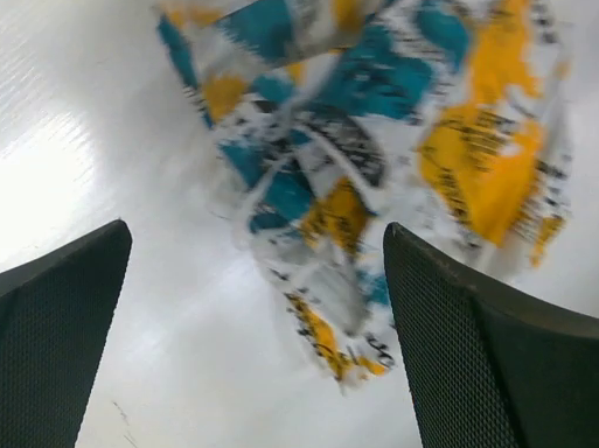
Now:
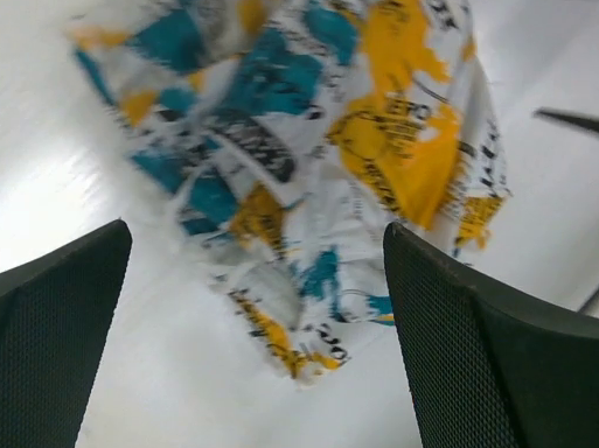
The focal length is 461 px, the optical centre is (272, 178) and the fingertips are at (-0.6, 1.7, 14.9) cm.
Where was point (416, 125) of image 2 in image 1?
[500, 140]
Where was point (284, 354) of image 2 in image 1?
[330, 355]
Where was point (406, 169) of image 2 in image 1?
[483, 183]
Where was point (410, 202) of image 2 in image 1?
[482, 216]
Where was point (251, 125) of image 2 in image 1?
[349, 125]
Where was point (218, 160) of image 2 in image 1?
[301, 156]
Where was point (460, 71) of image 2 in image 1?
[554, 89]
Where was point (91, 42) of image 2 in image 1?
[183, 19]
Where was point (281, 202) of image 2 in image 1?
[370, 207]
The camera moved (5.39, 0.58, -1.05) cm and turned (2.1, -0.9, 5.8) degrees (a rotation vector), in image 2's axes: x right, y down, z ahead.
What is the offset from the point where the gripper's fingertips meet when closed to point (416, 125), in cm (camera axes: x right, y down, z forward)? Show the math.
Same point in image 1: (500, 140)
Lens distortion: small
With the camera's turn undone = (500, 140) rotated by (-2.1, 0.9, -5.8) degrees = (504, 133)
Parallax in x = 504 - 416 = 88 px
Pixels from centre = 504 - 272 = 232 px
Depth = (focal length * move right - pixels from centre * move ahead) / parallax = (461 * 5.39 - 232 * (-1.05)) / 88 = (2484.79 - (-243.6)) / 88 = 2728.39 / 88 = 31.0 cm
Right of the camera = (x - centre x) * depth / focal length = (416 - 272) * 31.0 / 461 = 9.7 cm
Down from the camera = (y - centre y) * depth / focal length = (125 - 178) * 31.0 / 461 = -3.6 cm
Offset = (right, down, depth) - fingertips = (9.7, -3.6, 31.0) - (-0.6, 1.7, 14.9) = (10.3, -5.3, 16.1) cm
Between the fingers? no
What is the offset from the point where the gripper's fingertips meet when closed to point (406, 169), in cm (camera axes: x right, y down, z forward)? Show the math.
Same point in image 1: (483, 183)
Lens distortion: small
With the camera's turn undone = (483, 183) rotated by (-2.1, 0.9, -5.8) degrees = (492, 178)
Parallax in x = 492 - 406 = 86 px
Pixels from centre = 492 - 272 = 220 px
Depth = (focal length * move right - pixels from centre * move ahead) / parallax = (461 * 5.39 - 220 * (-1.05)) / 86 = (2484.79 - (-231)) / 86 = 2715.79 / 86 = 31.6 cm
Right of the camera = (x - centre x) * depth / focal length = (406 - 272) * 31.6 / 461 = 9.2 cm
Down from the camera = (y - centre y) * depth / focal length = (169 - 178) * 31.6 / 461 = -0.6 cm
Offset = (right, down, depth) - fingertips = (9.2, -0.6, 31.6) - (-0.6, 1.7, 14.9) = (9.8, -2.3, 16.7) cm
Between the fingers? no
